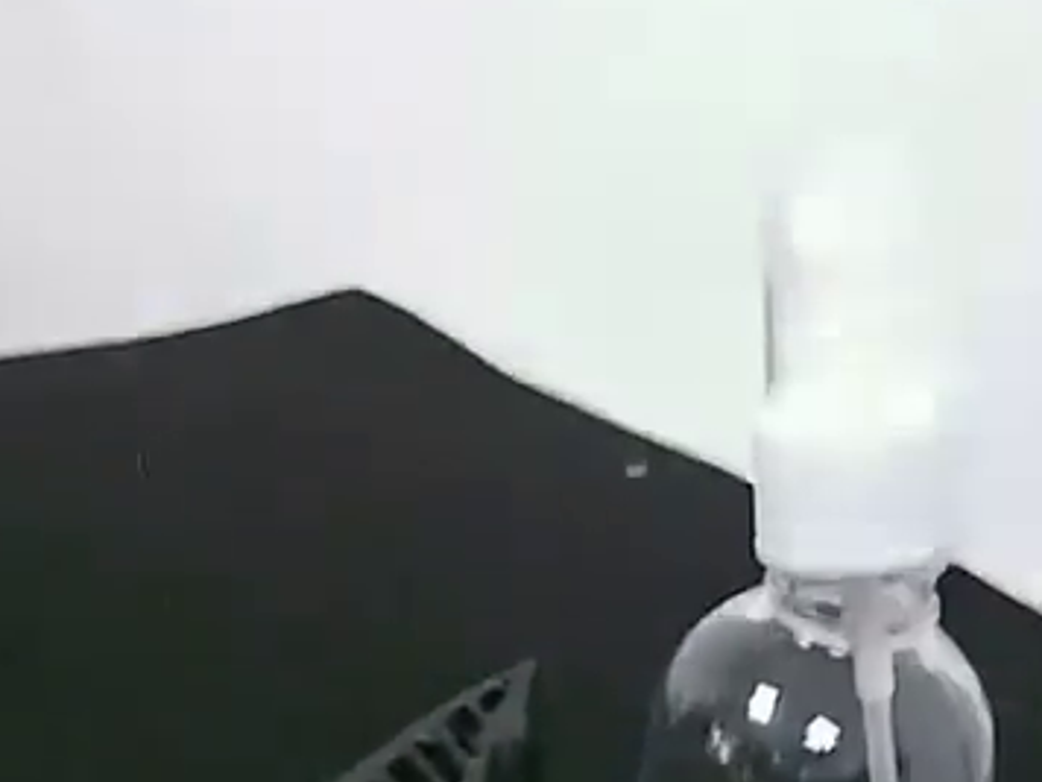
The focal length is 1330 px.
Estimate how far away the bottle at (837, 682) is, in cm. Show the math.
Physical size: about 3.8 cm
Edge pixels: (678, 655), (986, 708)
Size in the image = sqrt((986 - 678)^2 + (708 - 655)^2) = 313 px
Depth = focal length * physical size / size in the image = 1330 * 3.8 / 313 = 16.1 cm
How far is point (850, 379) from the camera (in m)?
0.146
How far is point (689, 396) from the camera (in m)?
0.472
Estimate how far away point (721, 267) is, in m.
0.454
